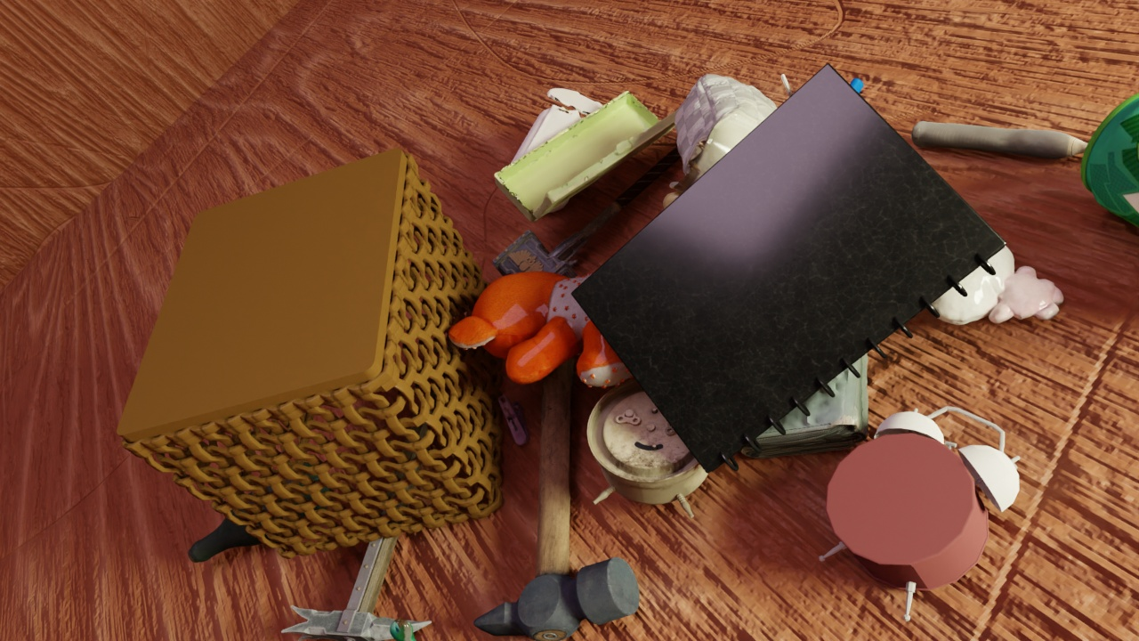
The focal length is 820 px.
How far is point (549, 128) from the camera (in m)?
0.894
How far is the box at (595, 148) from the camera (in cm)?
84.5
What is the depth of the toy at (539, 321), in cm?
67.9
